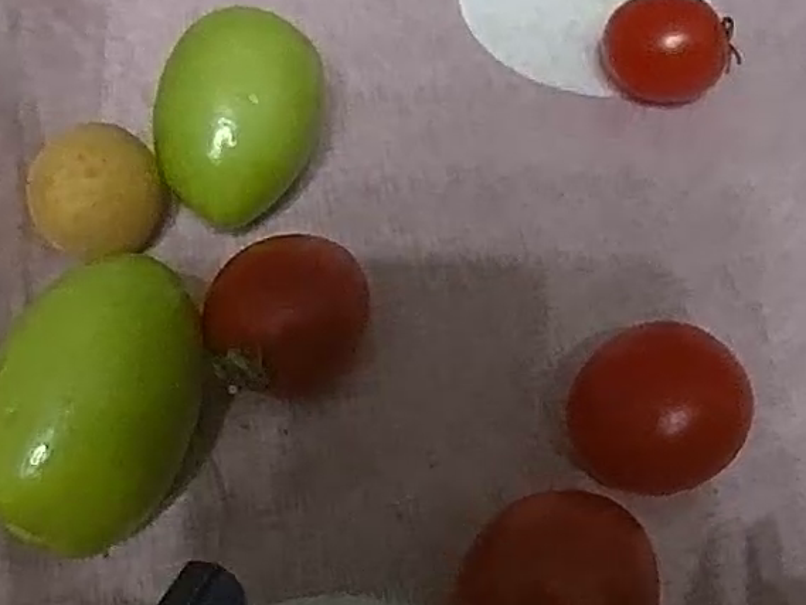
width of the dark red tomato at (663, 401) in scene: 3.1 cm
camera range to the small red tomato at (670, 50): 18.6 cm
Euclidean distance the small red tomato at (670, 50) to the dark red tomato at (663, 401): 9.0 cm
